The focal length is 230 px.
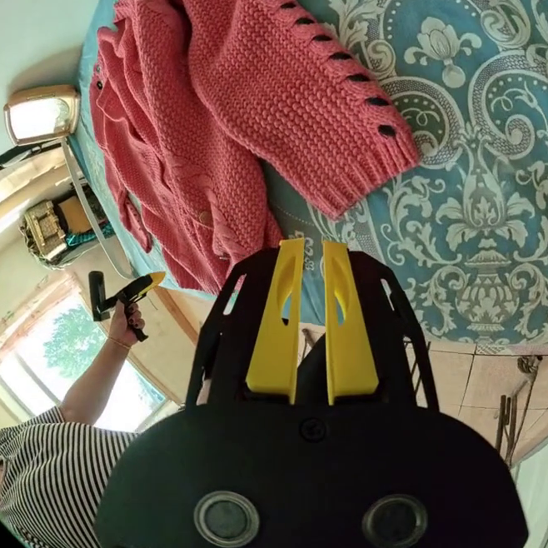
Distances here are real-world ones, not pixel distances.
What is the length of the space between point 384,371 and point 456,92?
172 millimetres

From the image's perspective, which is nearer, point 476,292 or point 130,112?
point 476,292

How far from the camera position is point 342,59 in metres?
0.113

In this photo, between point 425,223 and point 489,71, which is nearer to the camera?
point 489,71

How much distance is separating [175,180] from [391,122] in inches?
9.73

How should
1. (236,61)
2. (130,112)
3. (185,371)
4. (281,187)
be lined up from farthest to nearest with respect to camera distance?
(185,371)
(130,112)
(281,187)
(236,61)

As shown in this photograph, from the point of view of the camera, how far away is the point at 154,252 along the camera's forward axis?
0.672m

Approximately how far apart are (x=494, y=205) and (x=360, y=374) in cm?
16.2

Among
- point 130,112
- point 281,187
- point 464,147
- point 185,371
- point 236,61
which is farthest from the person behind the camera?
point 185,371

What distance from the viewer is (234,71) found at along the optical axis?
15.9cm

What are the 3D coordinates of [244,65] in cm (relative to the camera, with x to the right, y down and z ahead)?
(-3.5, -18.0, 15.3)

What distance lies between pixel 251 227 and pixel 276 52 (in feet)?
0.569

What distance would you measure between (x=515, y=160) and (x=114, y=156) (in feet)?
2.121

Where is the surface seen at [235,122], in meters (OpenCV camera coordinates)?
(-0.038, -0.129, 0.174)

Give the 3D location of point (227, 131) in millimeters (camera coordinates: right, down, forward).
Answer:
(-45, -124, 181)

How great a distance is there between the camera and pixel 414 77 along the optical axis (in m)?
0.101

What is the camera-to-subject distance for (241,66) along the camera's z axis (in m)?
0.154

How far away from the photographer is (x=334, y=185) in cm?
17.5

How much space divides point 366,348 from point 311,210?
7.24 inches

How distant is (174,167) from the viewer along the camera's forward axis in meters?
0.248

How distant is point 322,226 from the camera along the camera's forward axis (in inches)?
9.12

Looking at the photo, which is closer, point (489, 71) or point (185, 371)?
point (489, 71)

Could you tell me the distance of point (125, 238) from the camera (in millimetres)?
847
